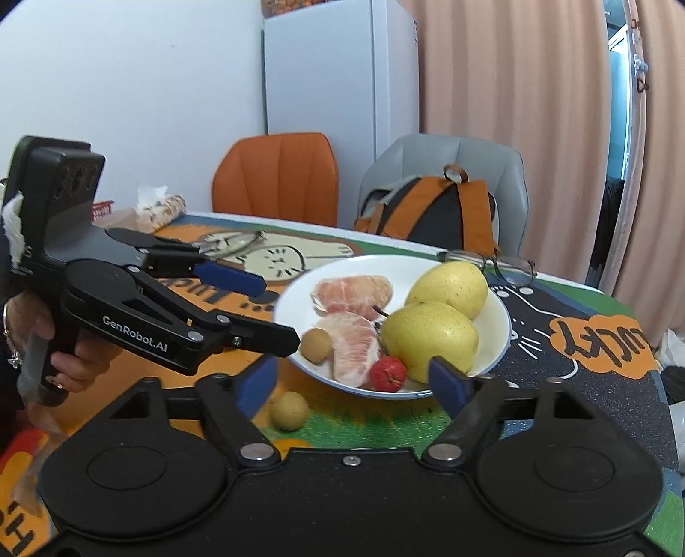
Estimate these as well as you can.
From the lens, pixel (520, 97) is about 107.0 centimeters away.
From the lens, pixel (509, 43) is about 97.1 centimeters away.
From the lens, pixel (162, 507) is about 3.4 centimeters away.
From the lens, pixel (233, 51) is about 92.8 centimeters away.
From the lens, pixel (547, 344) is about 27.2 centimeters away.
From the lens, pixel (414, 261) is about 34.8 centimeters away.
